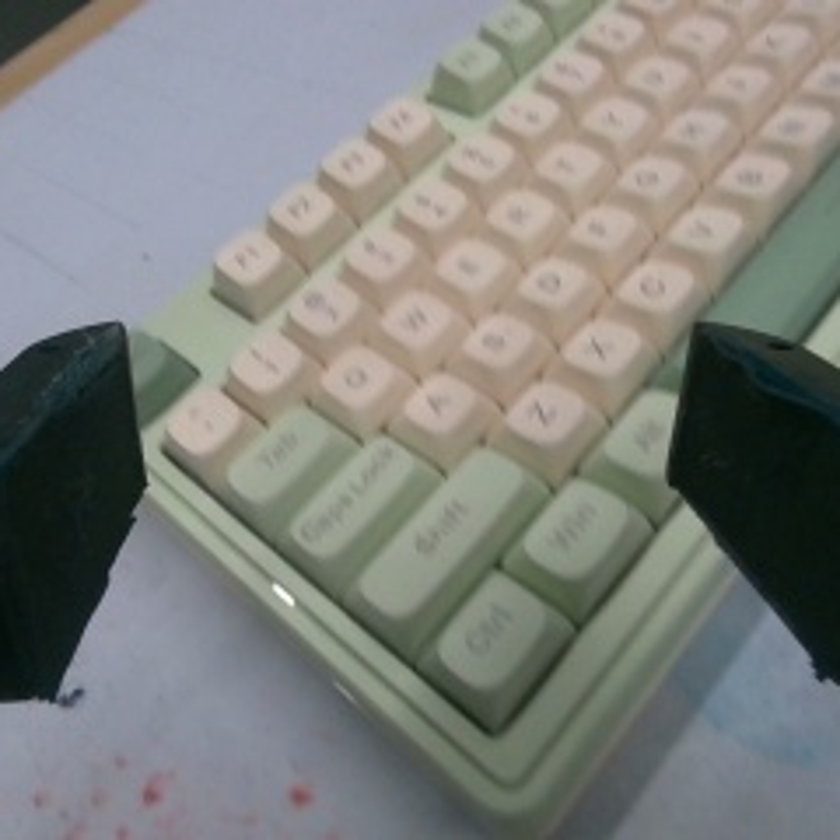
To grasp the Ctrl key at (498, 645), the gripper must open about 0.017 m.
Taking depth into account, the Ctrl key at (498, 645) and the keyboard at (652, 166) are 0.118 m apart.
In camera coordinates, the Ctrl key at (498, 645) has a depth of 0.124 m.
